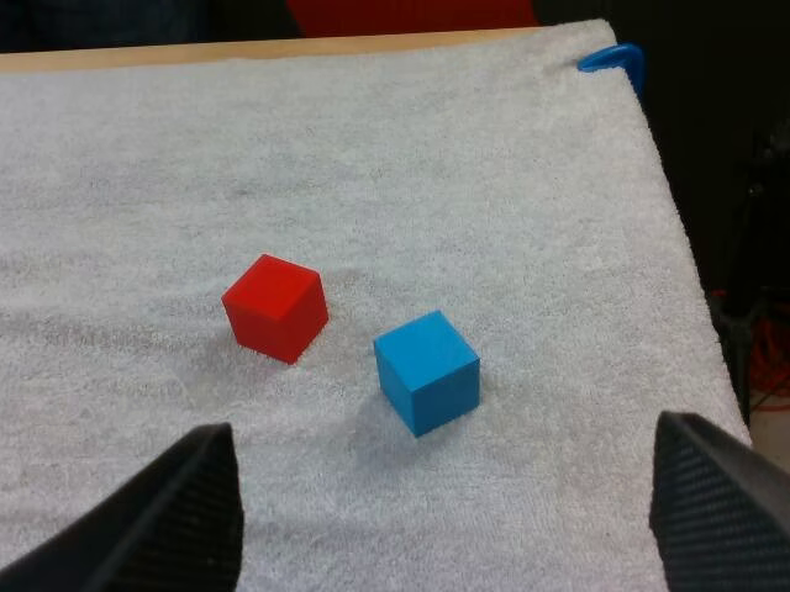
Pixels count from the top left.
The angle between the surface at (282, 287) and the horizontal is 1 degree.
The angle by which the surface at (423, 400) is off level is 90 degrees.
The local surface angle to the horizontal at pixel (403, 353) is 2 degrees.
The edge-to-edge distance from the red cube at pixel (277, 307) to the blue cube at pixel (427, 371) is 0.052 m.
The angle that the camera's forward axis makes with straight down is 45 degrees.
